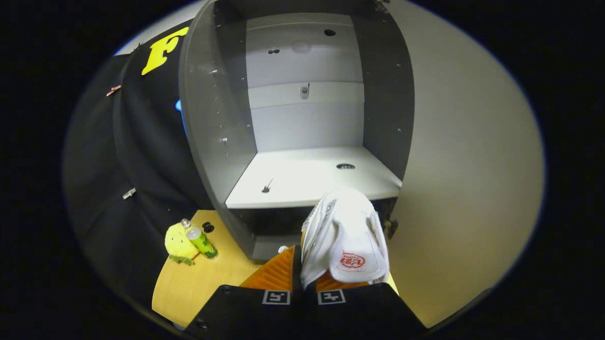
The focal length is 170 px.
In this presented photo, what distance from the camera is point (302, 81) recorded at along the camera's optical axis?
417 mm

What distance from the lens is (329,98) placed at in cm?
44.3

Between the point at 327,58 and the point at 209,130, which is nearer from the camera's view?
the point at 209,130

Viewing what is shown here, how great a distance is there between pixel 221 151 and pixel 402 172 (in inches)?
13.78

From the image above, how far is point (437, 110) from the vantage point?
0.151m

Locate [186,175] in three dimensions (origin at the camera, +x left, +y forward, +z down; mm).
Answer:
(502, 591, 22)

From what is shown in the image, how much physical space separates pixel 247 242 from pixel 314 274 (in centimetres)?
30.7

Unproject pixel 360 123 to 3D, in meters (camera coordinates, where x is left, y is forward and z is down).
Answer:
(-0.179, 0.482, -0.171)

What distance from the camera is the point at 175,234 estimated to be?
15.86 inches

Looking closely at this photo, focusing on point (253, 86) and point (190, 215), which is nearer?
point (253, 86)

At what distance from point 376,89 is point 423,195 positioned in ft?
1.026

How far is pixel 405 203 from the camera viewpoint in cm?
25.7

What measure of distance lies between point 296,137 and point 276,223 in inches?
11.79

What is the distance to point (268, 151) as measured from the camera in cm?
51.5

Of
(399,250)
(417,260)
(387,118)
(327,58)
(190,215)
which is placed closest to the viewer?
(417,260)

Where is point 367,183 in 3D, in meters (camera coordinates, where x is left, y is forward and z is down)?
(-0.124, 0.302, 0.029)

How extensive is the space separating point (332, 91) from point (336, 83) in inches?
1.28

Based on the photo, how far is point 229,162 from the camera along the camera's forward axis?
1.021 feet

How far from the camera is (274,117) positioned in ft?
1.546

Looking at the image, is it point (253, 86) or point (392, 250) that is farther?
point (253, 86)

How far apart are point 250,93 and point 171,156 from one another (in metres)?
0.454

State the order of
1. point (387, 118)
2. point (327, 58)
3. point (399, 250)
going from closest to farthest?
point (399, 250) → point (387, 118) → point (327, 58)

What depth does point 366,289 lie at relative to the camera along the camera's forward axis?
0.058 m
